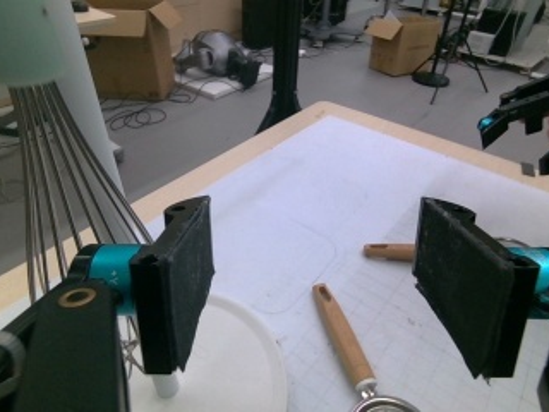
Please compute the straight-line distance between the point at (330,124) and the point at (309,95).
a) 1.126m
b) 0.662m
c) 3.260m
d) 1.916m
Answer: d
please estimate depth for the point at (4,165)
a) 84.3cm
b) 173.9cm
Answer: b
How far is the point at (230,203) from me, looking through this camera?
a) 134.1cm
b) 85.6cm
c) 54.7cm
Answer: c
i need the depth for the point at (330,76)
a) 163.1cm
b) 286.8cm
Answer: b
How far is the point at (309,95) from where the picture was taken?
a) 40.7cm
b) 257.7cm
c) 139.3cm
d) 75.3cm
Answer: b
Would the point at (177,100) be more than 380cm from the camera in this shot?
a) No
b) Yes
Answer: a
